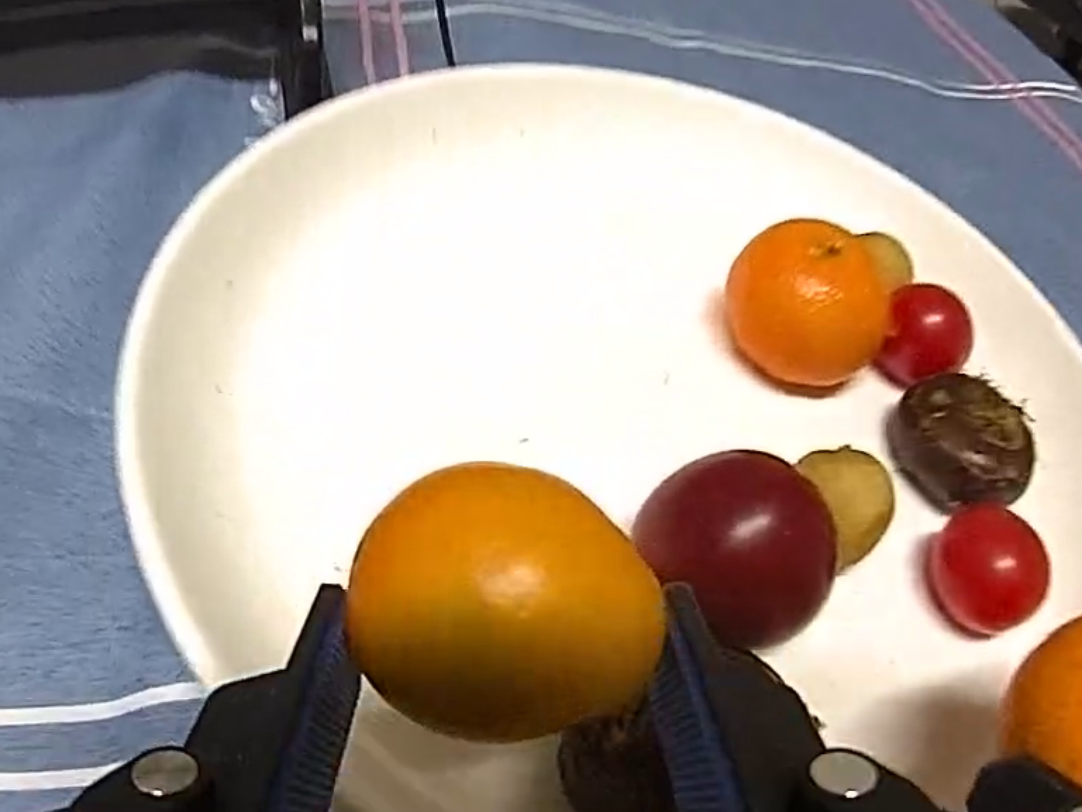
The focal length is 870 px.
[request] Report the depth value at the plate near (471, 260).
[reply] ~234 millimeters
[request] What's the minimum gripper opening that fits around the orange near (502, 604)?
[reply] ~39 millimeters
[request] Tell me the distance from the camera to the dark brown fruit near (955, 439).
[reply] ~195 millimeters
